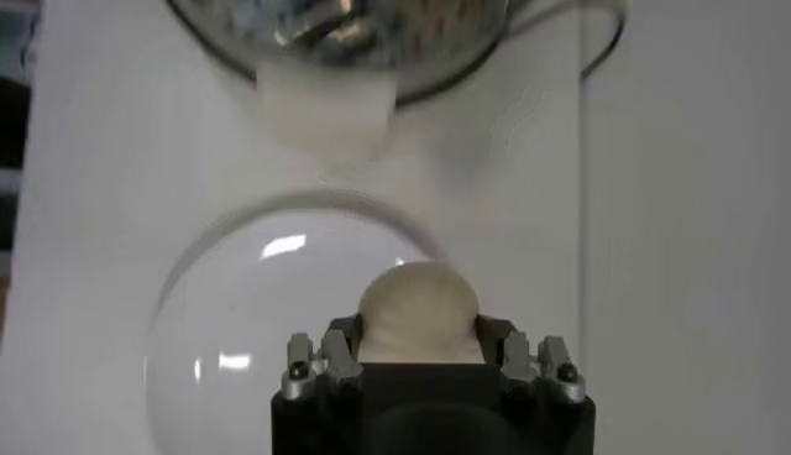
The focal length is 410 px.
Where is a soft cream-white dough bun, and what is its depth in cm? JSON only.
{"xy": [418, 302], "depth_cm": 22.6}
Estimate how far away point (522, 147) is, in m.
0.48
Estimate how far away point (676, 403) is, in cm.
50.1
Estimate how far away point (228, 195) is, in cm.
41.7
